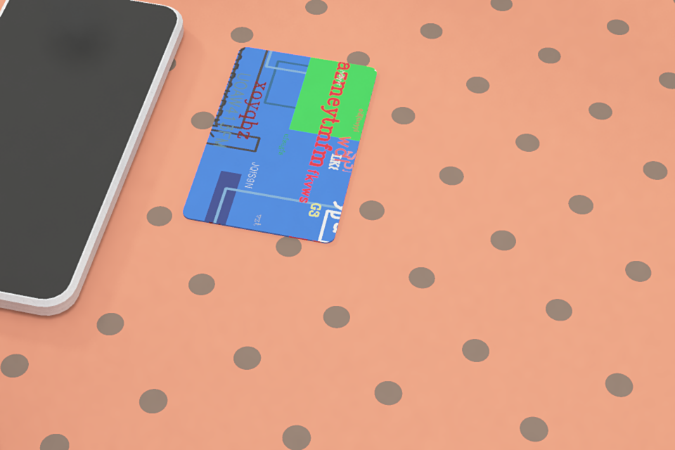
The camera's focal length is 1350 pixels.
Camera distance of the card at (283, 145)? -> about 19.3 inches
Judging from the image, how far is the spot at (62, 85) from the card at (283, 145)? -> about 3.3 inches
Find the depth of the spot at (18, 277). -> about 17.4 inches
